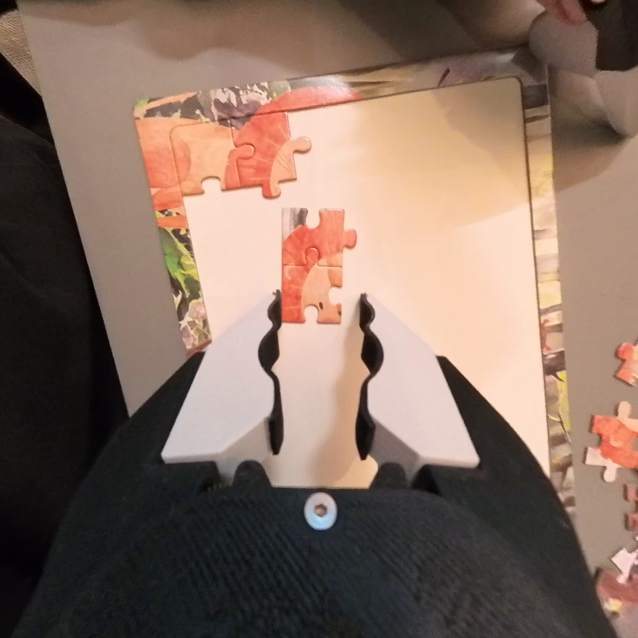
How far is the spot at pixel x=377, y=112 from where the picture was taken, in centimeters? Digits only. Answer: 14.8
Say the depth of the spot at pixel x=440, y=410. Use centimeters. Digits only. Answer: 7.3
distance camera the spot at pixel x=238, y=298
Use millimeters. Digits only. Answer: 157
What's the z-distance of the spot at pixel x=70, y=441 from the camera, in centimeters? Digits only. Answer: 13.9
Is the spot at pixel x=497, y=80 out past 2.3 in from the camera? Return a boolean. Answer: true
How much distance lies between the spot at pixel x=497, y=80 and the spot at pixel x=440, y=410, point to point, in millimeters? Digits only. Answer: 180
